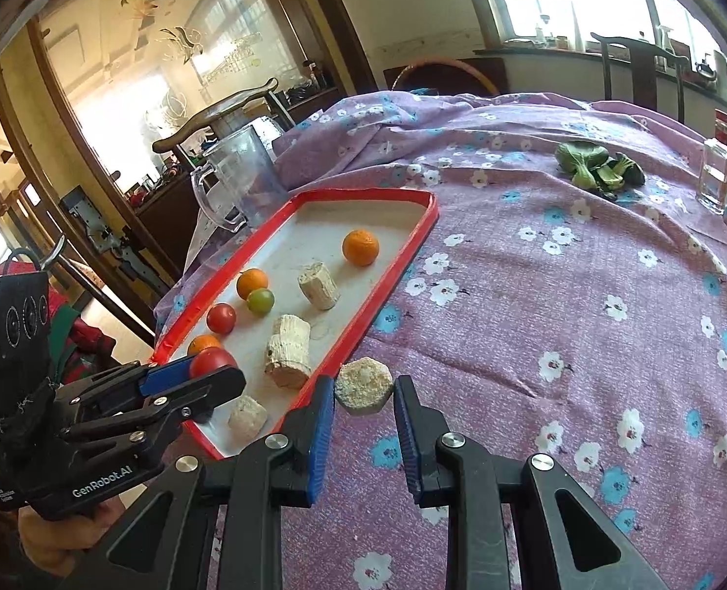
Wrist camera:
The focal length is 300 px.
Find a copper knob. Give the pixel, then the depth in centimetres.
I can't see the copper knob here.
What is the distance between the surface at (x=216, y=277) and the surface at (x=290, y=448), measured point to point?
30.2 centimeters
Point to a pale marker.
I don't see a pale marker.
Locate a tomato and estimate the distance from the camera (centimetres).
(x=211, y=360), 15.4 centimeters
